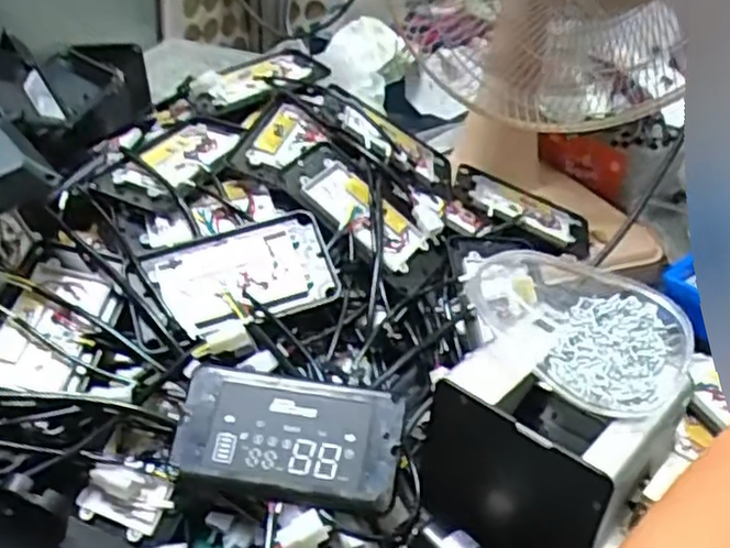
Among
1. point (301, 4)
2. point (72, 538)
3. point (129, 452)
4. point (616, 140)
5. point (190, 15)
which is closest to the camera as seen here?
point (72, 538)

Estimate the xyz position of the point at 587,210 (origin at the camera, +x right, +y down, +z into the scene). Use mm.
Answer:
(261, -74, 894)

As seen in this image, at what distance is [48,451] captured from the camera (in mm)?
540

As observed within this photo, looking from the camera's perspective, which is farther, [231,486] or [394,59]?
[394,59]

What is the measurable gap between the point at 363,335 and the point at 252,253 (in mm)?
112

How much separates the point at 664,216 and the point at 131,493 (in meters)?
0.77

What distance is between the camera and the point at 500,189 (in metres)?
0.84

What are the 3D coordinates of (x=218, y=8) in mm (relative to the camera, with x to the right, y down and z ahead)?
(-239, -431, 1239)

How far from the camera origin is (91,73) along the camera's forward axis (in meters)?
0.85

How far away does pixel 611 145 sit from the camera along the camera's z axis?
91.6 cm

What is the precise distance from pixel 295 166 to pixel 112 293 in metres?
0.20

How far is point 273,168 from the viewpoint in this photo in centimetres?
70.4

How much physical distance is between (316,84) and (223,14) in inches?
19.69

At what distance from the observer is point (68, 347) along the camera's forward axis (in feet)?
1.89

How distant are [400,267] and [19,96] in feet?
1.28

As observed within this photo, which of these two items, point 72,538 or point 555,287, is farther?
point 555,287

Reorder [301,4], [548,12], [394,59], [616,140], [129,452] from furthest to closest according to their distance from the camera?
[301,4] > [394,59] > [616,140] > [548,12] > [129,452]

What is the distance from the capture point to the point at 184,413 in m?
0.54

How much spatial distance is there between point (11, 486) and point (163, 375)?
14.4 centimetres

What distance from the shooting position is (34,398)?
21.34 inches

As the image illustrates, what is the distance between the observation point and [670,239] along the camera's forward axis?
35.77 inches

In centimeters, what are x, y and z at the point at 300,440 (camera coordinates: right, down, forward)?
(-4.4, 11.4, 52.3)

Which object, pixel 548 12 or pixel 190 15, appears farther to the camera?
pixel 190 15
